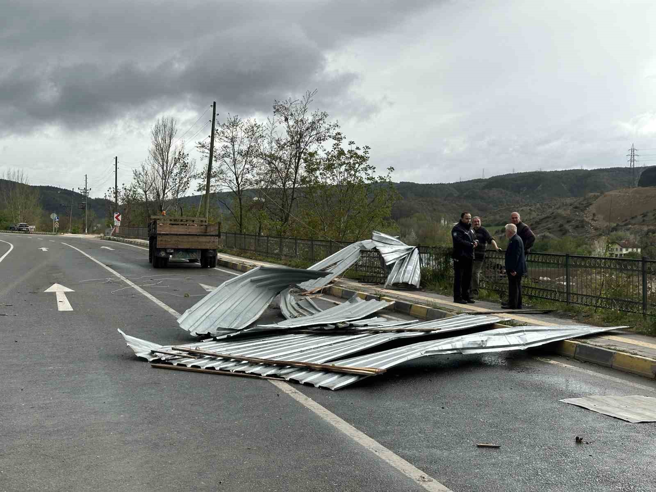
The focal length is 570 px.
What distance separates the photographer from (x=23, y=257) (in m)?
25.9

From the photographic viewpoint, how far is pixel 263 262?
2295 centimetres

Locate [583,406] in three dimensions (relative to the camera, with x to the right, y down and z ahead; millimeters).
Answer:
(2294, 1444, 5070)

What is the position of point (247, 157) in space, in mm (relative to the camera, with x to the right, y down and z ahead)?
(-4667, -5169, 32906)

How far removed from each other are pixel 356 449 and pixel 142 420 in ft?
5.89

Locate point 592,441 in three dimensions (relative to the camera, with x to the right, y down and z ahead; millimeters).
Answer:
(1968, 1456, 4203)

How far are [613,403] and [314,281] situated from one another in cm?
777

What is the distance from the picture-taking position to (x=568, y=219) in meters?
48.9

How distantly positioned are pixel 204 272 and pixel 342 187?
7148 millimetres

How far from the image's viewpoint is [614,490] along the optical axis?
337cm

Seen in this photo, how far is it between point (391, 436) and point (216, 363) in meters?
2.77

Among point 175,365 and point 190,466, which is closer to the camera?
point 190,466

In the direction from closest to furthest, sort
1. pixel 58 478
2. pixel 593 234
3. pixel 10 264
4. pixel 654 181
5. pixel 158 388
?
pixel 58 478, pixel 158 388, pixel 10 264, pixel 593 234, pixel 654 181

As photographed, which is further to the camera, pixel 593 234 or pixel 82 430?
pixel 593 234

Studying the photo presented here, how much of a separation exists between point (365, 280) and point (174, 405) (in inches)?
431

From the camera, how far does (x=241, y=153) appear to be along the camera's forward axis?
3316 cm

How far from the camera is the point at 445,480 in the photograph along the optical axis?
3.49 m

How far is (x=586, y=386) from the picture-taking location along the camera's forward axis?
5.82 meters

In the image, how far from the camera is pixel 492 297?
471 inches

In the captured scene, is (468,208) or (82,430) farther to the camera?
(468,208)

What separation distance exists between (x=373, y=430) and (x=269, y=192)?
1057 inches

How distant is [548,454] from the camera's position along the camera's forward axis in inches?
154

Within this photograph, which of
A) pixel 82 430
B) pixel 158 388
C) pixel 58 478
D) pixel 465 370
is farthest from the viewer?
pixel 465 370
